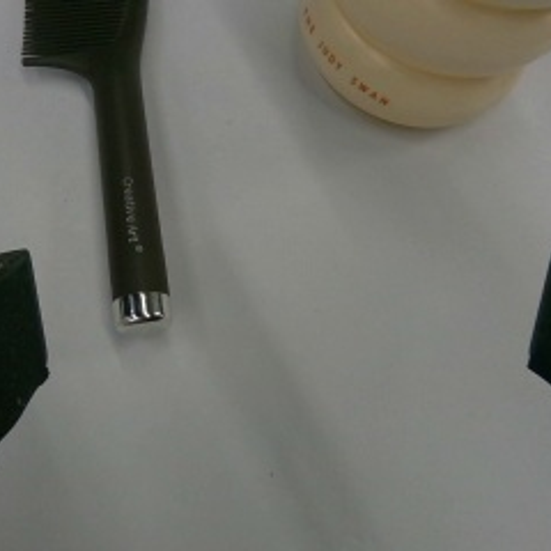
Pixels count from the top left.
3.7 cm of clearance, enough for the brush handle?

Yes

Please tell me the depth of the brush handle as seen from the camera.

It's 16.0 cm away.

